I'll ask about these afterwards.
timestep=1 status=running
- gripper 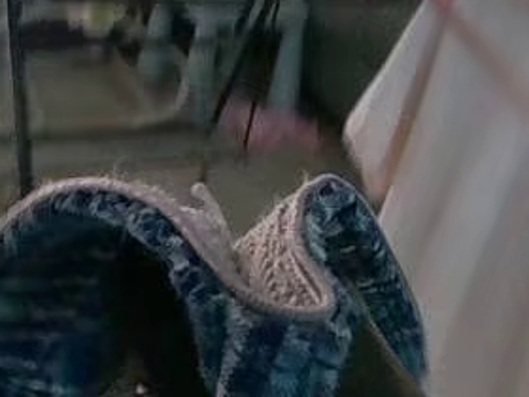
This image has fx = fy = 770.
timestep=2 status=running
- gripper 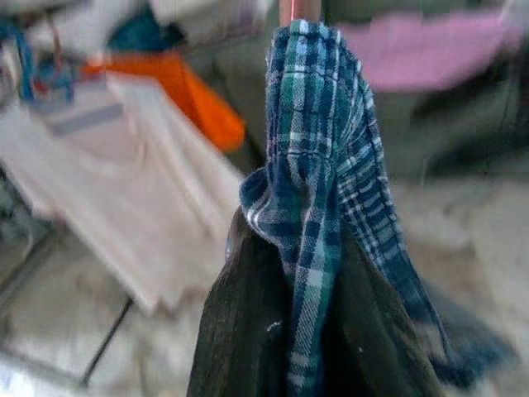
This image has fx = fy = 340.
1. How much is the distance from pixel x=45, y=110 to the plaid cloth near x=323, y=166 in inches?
27.7
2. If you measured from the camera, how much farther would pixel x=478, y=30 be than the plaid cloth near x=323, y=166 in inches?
30.3
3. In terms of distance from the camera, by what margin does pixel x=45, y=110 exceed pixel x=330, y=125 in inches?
21.4
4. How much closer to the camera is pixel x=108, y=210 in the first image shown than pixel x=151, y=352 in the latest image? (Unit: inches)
35.7
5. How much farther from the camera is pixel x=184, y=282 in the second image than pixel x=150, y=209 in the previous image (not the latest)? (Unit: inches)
32.1
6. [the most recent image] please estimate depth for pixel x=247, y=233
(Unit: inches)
2.8
